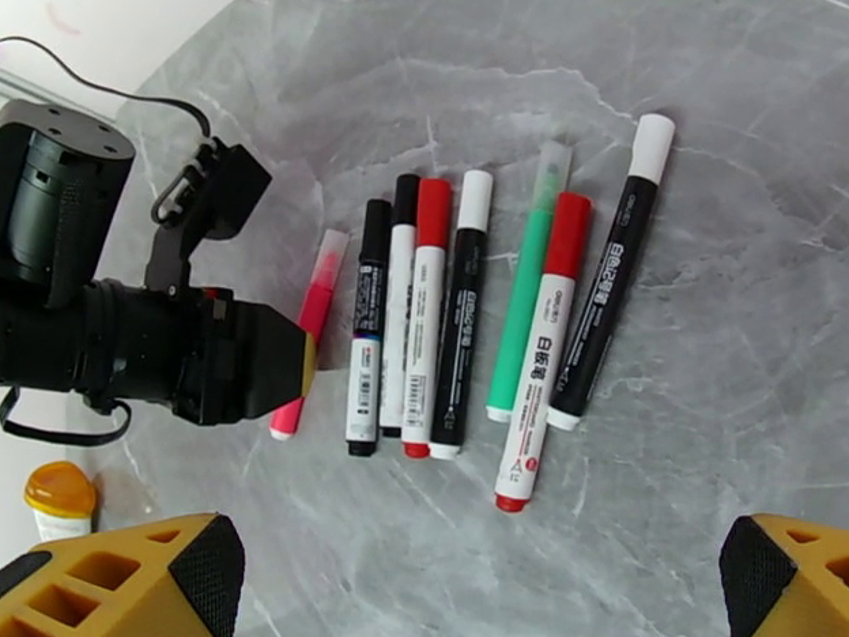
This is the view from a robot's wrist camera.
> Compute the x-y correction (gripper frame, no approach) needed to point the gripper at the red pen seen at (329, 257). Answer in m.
The in-plane displacement from the gripper axis to the red pen seen at (329, 257) amounts to 0.097 m left and 0.072 m down.
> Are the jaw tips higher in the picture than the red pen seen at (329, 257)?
No.
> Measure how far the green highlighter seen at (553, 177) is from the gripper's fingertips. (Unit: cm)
20.8 cm in a straight line.
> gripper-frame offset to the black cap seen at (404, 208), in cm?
The gripper should go 4.3 cm left, 3.0 cm down and 23.9 cm forward.
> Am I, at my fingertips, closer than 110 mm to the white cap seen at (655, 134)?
No
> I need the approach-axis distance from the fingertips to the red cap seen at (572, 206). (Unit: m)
0.185 m or so.
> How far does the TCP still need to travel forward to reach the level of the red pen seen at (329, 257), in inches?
10.4 in along the approach axis.
